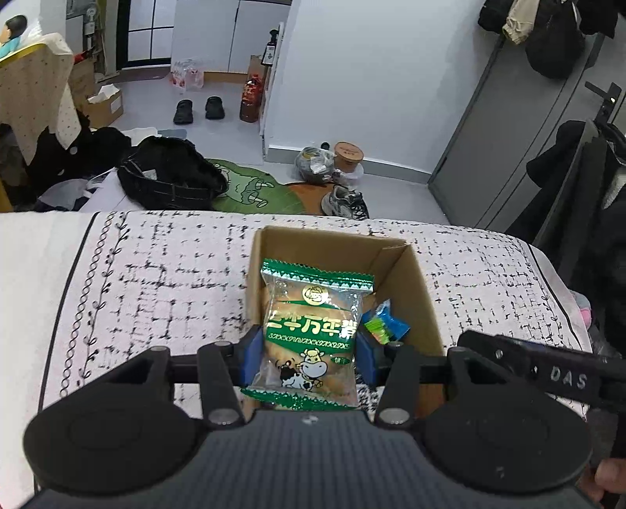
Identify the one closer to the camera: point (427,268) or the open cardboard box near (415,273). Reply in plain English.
Out of point (427,268) and the open cardboard box near (415,273), closest to the camera is the open cardboard box near (415,273).
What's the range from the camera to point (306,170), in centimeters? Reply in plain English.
Looking through the camera, point (306,170) is about 120.3 cm away.
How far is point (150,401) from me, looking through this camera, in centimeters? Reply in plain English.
Point (150,401) sits 5.8 cm from the camera.
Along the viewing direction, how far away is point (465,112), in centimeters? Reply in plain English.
Measured from the camera, point (465,112) is 120.1 cm away.
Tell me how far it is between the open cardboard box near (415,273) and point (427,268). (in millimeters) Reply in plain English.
In the real scene, the open cardboard box near (415,273) and point (427,268) are separated by 144 mm, point to point.
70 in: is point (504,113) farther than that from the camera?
No.
